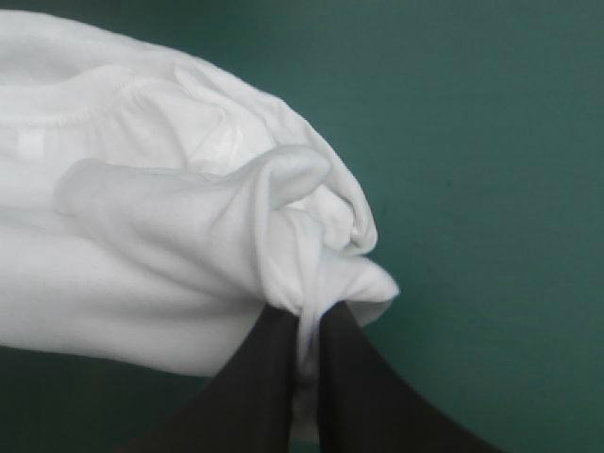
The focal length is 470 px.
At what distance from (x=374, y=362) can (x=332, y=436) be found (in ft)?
0.053

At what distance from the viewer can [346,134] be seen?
263 millimetres

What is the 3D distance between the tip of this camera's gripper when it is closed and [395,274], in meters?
0.142

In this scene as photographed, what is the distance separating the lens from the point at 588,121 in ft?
0.819

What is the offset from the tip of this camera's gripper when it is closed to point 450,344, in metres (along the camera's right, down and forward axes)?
(0.078, 0.042, 0.126)

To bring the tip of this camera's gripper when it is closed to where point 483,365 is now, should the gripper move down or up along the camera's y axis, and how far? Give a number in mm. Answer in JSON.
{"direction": "down", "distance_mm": 52}

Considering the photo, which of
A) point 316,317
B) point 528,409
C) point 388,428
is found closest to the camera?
point 388,428

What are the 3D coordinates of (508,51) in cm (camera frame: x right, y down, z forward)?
(11.3, -8.4, 25.7)

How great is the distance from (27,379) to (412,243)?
0.233 metres

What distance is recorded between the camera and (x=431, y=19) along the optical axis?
10.39 inches

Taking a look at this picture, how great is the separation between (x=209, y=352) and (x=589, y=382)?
213 millimetres

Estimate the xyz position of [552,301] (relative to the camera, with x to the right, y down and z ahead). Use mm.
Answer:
(131, 50, 244)

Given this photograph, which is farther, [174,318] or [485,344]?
[485,344]

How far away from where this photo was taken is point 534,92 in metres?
0.254

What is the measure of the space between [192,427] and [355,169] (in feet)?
0.684

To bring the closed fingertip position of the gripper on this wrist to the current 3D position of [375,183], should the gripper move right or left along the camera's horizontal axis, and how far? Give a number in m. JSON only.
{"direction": "right", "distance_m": 0.040}

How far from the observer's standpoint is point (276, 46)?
0.895 feet

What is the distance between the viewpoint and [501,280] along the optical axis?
0.248 meters

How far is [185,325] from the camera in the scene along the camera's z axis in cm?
12.2

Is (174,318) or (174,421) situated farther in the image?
(174,318)

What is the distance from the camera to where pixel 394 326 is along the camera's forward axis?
0.252 metres

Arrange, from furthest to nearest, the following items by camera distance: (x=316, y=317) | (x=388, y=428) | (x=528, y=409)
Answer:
(x=528, y=409) > (x=316, y=317) > (x=388, y=428)

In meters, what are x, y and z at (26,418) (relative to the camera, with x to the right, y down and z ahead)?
(-0.157, 0.123, 0.269)

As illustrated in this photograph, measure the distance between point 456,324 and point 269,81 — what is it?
0.170 metres

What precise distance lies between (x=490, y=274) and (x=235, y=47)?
0.629ft

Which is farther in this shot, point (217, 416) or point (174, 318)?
point (174, 318)

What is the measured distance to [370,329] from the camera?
0.829 ft
